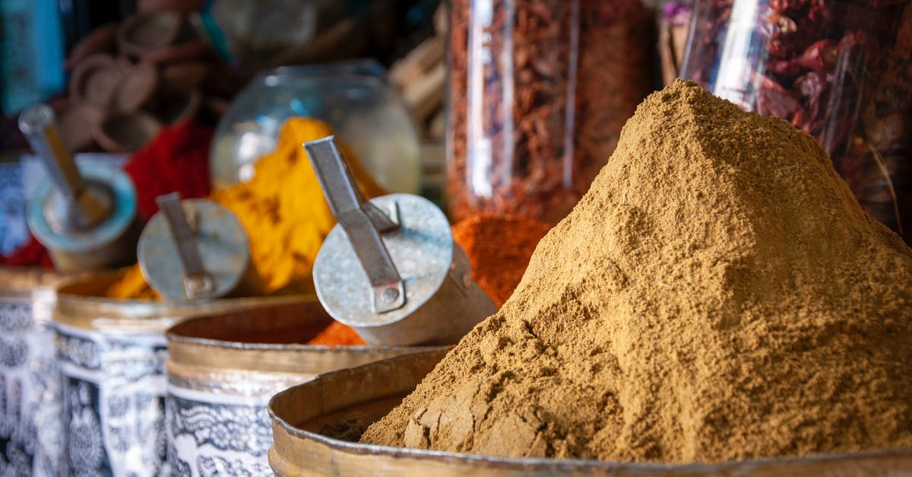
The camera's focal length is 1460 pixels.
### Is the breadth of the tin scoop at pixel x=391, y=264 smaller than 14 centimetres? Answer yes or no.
yes

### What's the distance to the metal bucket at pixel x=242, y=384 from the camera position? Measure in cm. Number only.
106.0

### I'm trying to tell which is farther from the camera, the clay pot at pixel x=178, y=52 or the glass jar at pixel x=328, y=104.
clay pot

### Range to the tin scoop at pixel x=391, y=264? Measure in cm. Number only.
103.6

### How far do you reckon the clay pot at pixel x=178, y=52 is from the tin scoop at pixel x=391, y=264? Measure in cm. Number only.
152.4

